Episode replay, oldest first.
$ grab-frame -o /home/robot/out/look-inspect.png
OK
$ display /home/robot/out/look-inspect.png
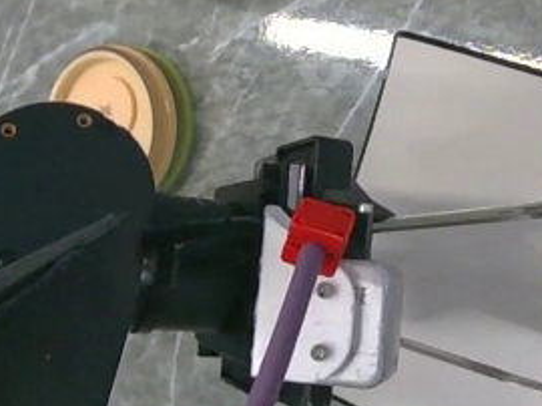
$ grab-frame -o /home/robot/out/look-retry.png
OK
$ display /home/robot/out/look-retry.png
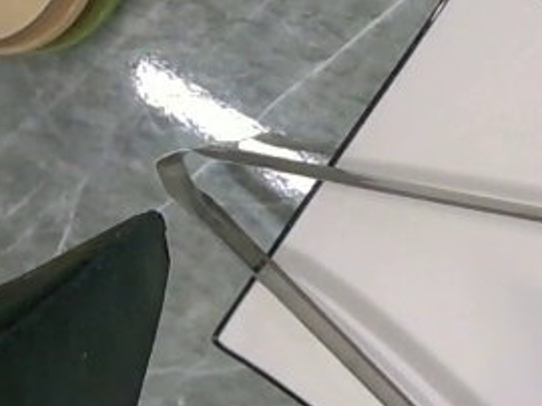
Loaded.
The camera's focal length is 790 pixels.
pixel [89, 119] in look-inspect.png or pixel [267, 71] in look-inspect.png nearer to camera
Pixel [89, 119] in look-inspect.png.
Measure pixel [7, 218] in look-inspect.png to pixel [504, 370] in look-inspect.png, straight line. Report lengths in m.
0.282 metres.
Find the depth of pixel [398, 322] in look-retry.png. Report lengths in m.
0.354 metres.
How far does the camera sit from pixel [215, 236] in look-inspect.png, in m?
0.312 metres.
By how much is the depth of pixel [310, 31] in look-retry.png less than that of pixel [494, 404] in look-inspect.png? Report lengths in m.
0.058 metres.
